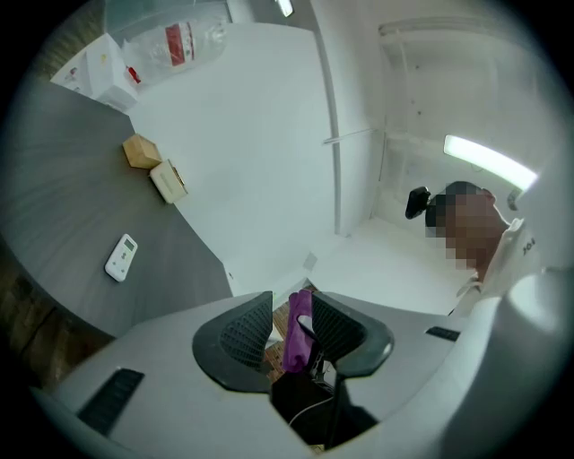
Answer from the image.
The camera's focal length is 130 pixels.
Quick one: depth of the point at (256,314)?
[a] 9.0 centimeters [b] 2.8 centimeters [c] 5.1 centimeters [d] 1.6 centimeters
a

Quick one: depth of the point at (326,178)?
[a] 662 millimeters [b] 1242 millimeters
b

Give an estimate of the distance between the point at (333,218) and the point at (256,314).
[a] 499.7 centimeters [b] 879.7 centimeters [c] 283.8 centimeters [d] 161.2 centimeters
d

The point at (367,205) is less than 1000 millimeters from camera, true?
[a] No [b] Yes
a

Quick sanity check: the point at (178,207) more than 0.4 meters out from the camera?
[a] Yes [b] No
a

